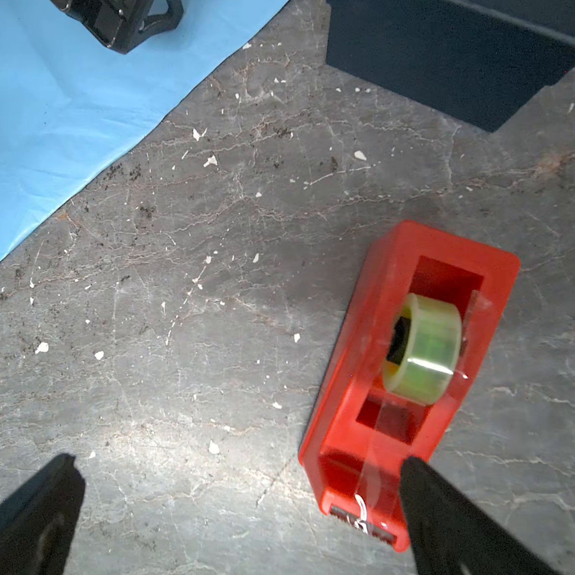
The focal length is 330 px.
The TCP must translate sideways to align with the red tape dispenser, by 8cm right.
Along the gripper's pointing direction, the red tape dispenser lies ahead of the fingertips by 6cm.
